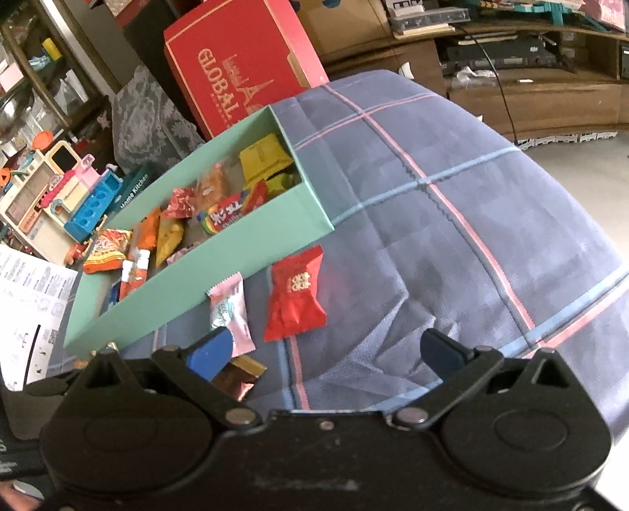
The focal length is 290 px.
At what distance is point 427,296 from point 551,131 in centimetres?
88.7

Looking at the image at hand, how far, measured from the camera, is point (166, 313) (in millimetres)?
259

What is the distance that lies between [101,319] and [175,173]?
244mm

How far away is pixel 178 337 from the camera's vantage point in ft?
0.822

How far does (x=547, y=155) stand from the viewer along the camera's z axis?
0.782 metres

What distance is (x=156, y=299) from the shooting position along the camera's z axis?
24.2 centimetres

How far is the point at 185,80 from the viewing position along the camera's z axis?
55.1 centimetres

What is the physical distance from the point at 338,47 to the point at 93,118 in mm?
1215

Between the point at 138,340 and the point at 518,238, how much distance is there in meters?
0.379

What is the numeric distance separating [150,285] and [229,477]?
9.38 inches

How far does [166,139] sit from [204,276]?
94.4 cm

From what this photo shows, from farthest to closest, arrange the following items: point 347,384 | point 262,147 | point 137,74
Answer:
point 137,74 → point 262,147 → point 347,384

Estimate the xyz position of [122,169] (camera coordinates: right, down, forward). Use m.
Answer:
(-0.919, -0.409, 1.045)

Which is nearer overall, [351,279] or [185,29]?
[351,279]

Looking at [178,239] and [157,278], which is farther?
[178,239]

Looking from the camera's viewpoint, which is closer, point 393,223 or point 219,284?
point 393,223

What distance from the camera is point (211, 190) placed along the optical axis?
0.321 m

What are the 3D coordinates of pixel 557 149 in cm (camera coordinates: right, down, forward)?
(86.8, -41.2, 77.5)

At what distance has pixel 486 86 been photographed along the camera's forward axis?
0.591m

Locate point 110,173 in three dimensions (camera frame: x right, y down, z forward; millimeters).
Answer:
(-822, -329, 856)

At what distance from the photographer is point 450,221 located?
206mm

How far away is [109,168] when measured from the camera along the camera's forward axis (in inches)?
35.51

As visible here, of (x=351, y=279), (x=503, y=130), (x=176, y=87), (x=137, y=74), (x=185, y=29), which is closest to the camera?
(x=351, y=279)
